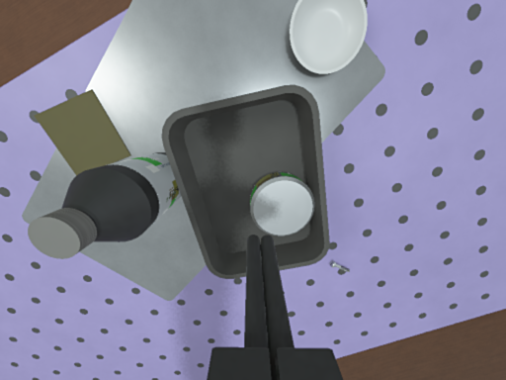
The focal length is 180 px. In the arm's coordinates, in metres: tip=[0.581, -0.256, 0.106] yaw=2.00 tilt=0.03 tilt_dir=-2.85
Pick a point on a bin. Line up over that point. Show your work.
Bin: pixel (237, 162)
Where the gripper would land: (255, 201)
Error right in the picture ≈ -0.026 m
Error up in the picture ≈ 0.043 m
Picture right, in the arm's axes = (cos(yaw), sin(yaw)) = (cos(2.00), sin(2.00)) = (-0.416, 0.909)
Picture up, in the arm's axes = (-sin(yaw), cos(yaw)) = (-0.909, -0.416)
Move = error right × picture right + error up × picture up = -0.026 × (-0.416, 0.909) + 0.043 × (-0.909, -0.416) = (-0.028, -0.042) m
Target = tip + move = (0.581, -0.256) + (-0.028, -0.042) = (0.553, -0.298) m
Length of the move = √((-0.028)² + (-0.042)²) = 0.050 m
Lined up before the move (within 0.02 m)? 0.050 ≥ 0.02, so no
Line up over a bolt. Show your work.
Bolt: pixel (338, 266)
Where the gripper would land: (255, 201)
Error right in the picture ≈ 0.144 m
Error up in the picture ≈ -0.127 m
Picture right, in the arm's axes = (cos(yaw), sin(yaw)) = (cos(2.00), sin(2.00)) = (-0.416, 0.909)
Picture up, in the arm's axes = (-sin(yaw), cos(yaw)) = (-0.909, -0.416)
Move = error right × picture right + error up × picture up = 0.144 × (-0.416, 0.909) + (-0.127) × (-0.909, -0.416) = (0.056, 0.184) m
Target = tip + move = (0.581, -0.256) + (0.056, 0.184) = (0.637, -0.072) m
Length of the move = √(0.056² + 0.184²) = 0.192 m
Lined up before the move (within 0.02 m)? 0.192 ≥ 0.02, so no
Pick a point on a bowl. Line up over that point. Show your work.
Bowl: pixel (327, 33)
Where the gripper would land: (255, 201)
Error right in the picture ≈ 0.074 m
Error up in the picture ≈ 0.191 m
Picture right, in the arm's axes = (cos(yaw), sin(yaw)) = (cos(2.00), sin(2.00)) = (-0.416, 0.909)
Picture up, in the arm's axes = (-sin(yaw), cos(yaw)) = (-0.909, -0.416)
Move = error right × picture right + error up × picture up = 0.074 × (-0.416, 0.909) + 0.191 × (-0.909, -0.416) = (-0.204, -0.012) m
Target = tip + move = (0.581, -0.256) + (-0.204, -0.012) = (0.377, -0.268) m
Length of the move = √((-0.204)² + (-0.012)²) = 0.204 m
Lined up before the move (within 0.02 m)? 0.204 ≥ 0.02, so no
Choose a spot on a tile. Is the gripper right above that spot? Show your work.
Tile: pixel (83, 133)
Where the gripper would land: (255, 201)
Error right in the picture ≈ -0.225 m
Error up in the picture ≈ 0.075 m
Picture right, in the arm's axes = (cos(yaw), sin(yaw)) = (cos(2.00), sin(2.00)) = (-0.416, 0.909)
Picture up, in the arm's axes = (-sin(yaw), cos(yaw)) = (-0.909, -0.416)
Move = error right × picture right + error up × picture up = -0.225 × (-0.416, 0.909) + 0.075 × (-0.909, -0.416) = (0.025, -0.236) m
Target = tip + move = (0.581, -0.256) + (0.025, -0.236) = (0.606, -0.492) m
Length of the move = √(0.025² + (-0.236)²) = 0.237 m
Lined up (within 0.02 m)? 0.237 ≥ 0.02, so no
